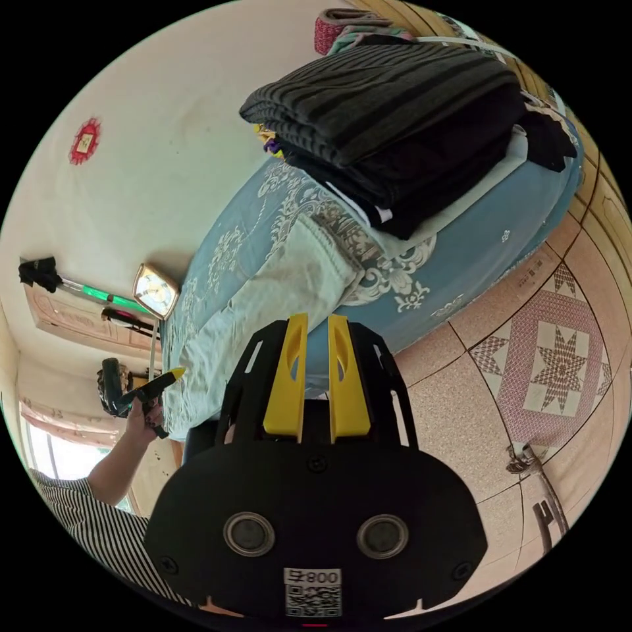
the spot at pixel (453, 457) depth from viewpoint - 0.510 m
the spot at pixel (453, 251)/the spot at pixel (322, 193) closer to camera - the spot at pixel (453, 251)
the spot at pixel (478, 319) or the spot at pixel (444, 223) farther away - the spot at pixel (478, 319)
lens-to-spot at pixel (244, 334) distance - 0.400 m
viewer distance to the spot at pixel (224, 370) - 0.411 m
